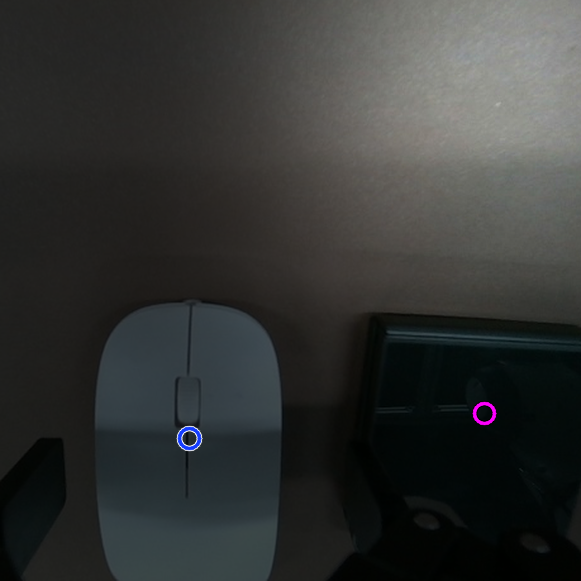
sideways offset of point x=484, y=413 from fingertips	8.8 cm right.
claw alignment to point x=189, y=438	0.3 cm left / 2.0 cm up.
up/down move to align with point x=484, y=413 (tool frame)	2.3 cm up.
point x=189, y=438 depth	14.1 cm.
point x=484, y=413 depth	15.2 cm.
